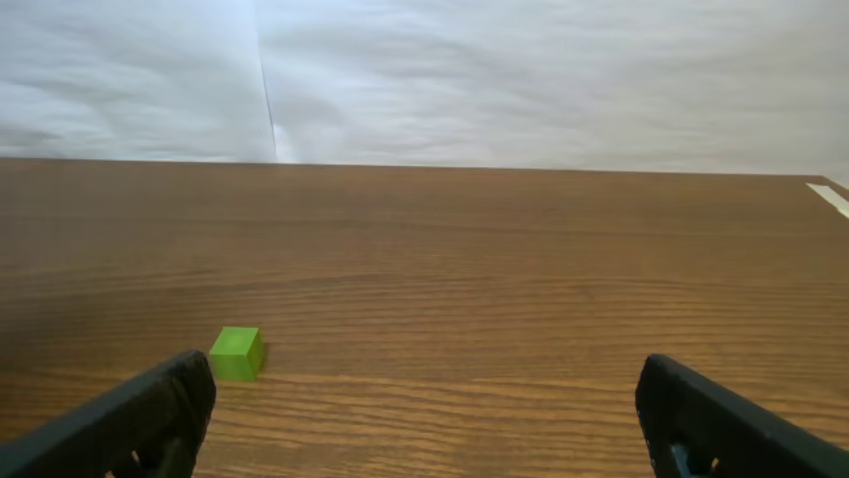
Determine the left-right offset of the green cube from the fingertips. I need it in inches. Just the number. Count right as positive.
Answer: -5.2
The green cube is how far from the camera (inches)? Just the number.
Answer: 11.9
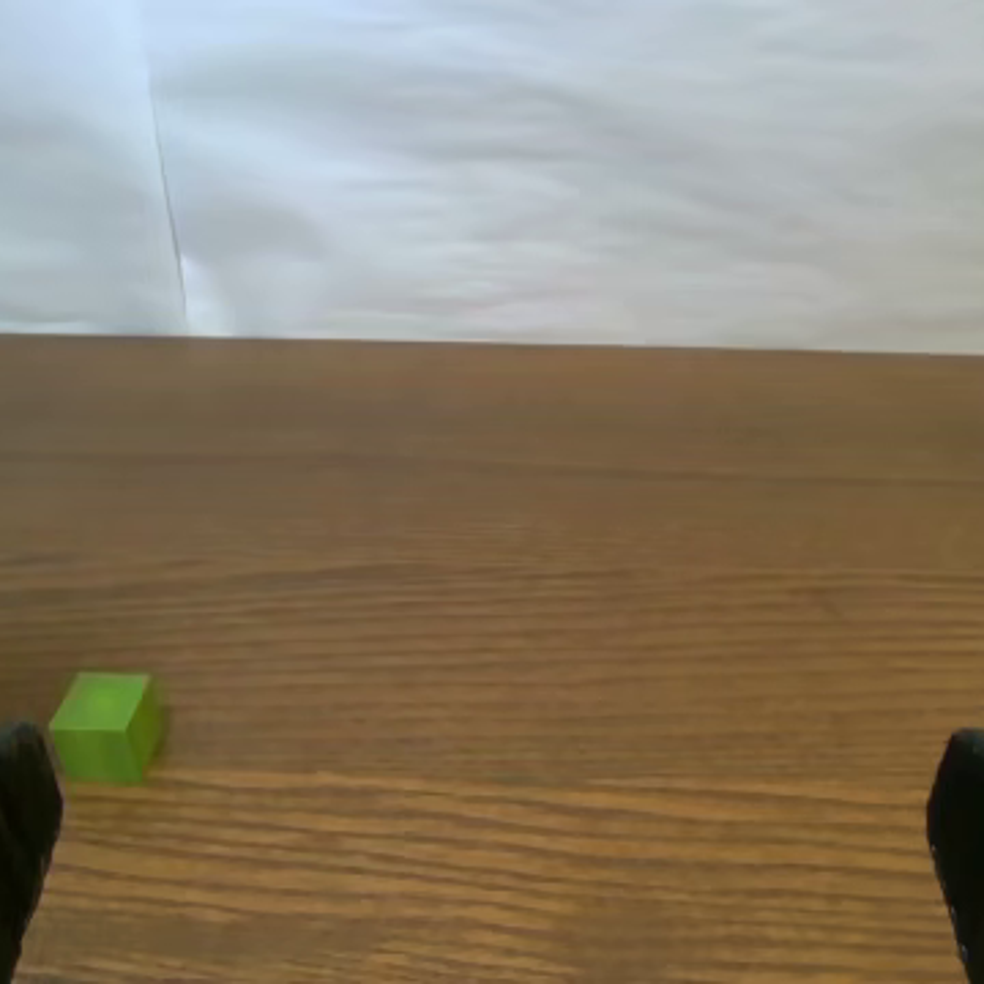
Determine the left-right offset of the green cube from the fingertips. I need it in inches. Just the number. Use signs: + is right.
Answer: -5.2
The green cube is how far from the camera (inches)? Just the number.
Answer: 11.9
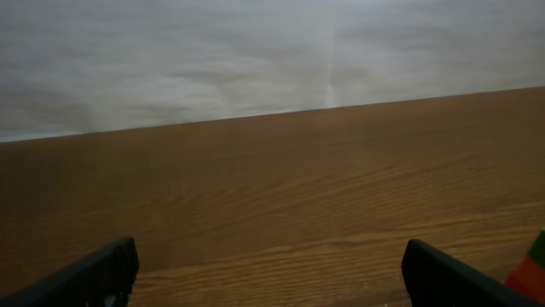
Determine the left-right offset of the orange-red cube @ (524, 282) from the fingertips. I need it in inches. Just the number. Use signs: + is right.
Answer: 8.0
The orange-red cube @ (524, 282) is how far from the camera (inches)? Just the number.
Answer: 8.7
